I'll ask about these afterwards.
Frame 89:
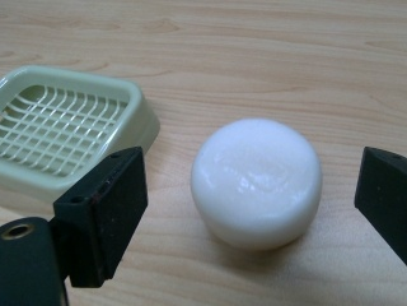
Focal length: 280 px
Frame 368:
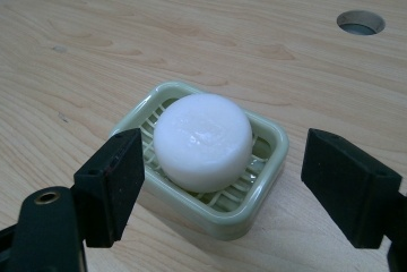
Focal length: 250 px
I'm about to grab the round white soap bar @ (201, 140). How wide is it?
Approximately 6.3 centimeters

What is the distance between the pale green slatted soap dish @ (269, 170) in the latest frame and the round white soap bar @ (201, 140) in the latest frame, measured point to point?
Approximately 4.7 centimeters

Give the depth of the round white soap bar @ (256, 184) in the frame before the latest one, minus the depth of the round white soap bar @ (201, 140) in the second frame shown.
-2.6 centimeters

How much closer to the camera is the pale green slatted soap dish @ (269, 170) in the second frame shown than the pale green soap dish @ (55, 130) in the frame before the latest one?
3.5 centimeters

